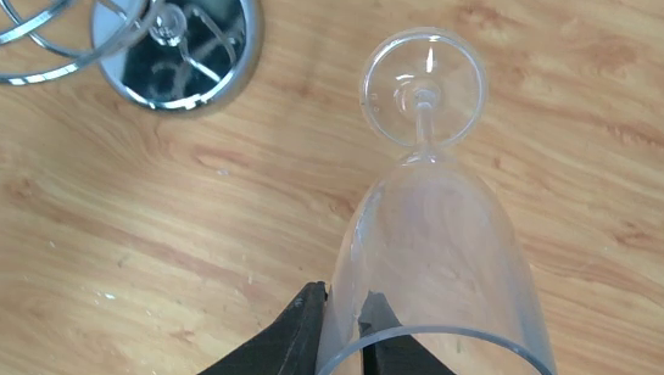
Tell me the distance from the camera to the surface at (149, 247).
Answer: 0.472 meters.
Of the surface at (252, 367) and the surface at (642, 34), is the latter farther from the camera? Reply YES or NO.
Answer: YES.
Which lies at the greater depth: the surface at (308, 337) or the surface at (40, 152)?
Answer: The surface at (40, 152).
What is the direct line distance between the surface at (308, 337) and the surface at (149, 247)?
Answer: 0.402 meters.
